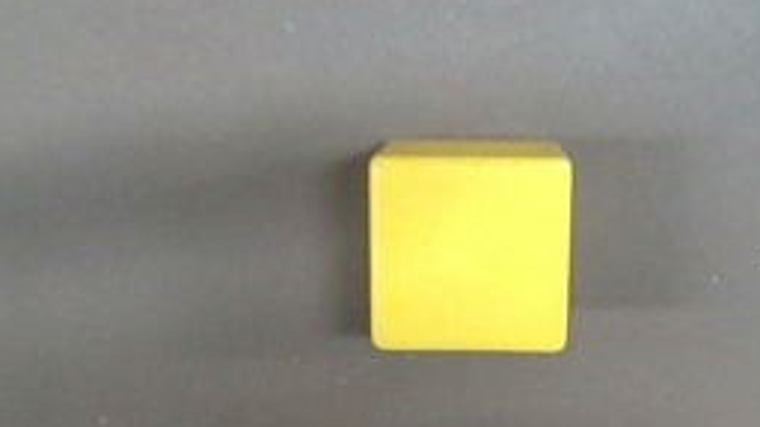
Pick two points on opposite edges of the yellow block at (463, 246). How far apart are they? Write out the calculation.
Real span ≈ 5.2 cm
Endpoints: (372, 246), (568, 246)
Span in the image = 568 - 372 = 196 px
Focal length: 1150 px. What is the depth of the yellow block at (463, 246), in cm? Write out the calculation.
Distance from the camera = focal length × real span / span in the image = 1150 × 5.2 / 196 = 30.5 cm
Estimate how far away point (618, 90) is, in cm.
33.0
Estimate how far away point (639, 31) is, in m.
0.326
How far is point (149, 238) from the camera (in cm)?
34.2
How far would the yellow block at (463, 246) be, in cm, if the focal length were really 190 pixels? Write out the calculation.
Distance from the camera = focal length × real span / span in the image = 190 × 5.2 / 196 = 5.0 cm
